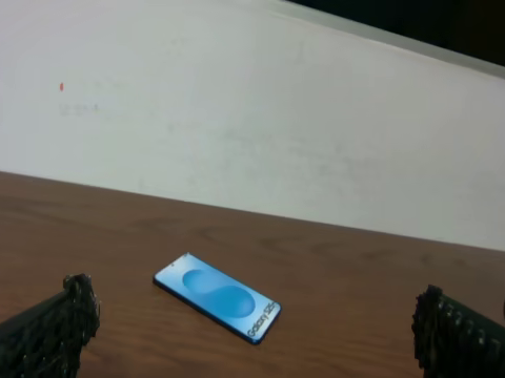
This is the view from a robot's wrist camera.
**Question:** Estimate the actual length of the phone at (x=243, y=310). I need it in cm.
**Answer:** 15.1

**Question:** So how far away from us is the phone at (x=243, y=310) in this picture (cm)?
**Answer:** 41.1

